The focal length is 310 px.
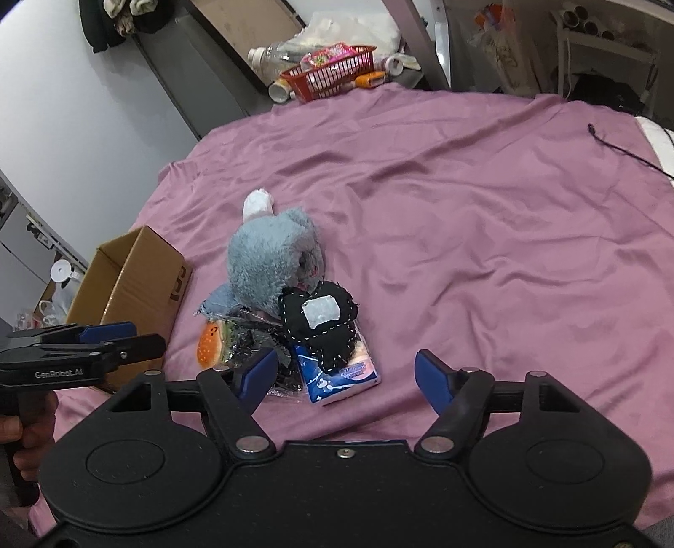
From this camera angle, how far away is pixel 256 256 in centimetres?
23.6

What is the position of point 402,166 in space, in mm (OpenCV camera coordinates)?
(61, -122, 328)

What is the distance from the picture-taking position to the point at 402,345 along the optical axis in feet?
0.767

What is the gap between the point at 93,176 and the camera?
107.0 centimetres

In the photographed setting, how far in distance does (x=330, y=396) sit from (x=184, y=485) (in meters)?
0.181

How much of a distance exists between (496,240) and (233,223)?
0.331 meters

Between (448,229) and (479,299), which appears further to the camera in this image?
(448,229)

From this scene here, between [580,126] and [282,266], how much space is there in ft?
1.406

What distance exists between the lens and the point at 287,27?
0.788 metres

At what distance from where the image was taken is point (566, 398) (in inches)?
2.68

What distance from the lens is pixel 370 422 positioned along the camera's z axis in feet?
0.682

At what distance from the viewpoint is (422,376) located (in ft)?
0.392

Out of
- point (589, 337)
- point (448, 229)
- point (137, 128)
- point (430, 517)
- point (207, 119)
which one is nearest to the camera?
point (430, 517)

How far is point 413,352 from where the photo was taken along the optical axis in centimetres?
22.8

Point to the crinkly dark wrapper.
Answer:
(249,337)

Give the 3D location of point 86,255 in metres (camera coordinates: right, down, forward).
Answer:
(-1.233, -0.107, 1.117)

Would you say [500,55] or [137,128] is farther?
[137,128]

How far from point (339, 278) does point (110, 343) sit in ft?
0.650
